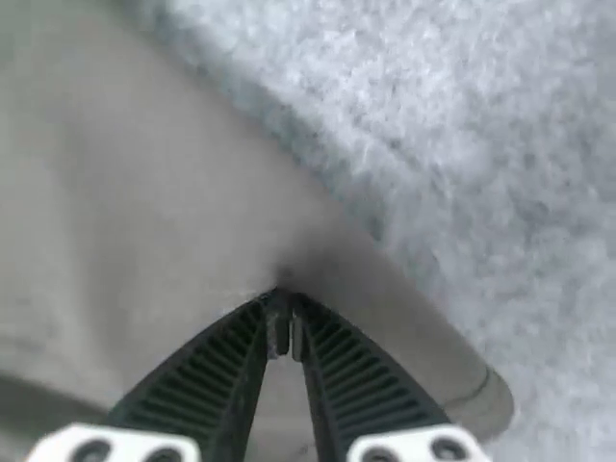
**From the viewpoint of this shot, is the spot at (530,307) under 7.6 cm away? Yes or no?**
No.

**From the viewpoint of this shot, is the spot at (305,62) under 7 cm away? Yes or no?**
No.

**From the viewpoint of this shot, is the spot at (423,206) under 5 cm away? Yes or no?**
No.

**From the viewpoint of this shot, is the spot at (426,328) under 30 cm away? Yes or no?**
Yes.

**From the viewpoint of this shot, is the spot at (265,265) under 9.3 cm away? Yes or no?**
No.

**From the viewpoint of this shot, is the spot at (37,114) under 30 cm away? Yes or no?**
Yes.

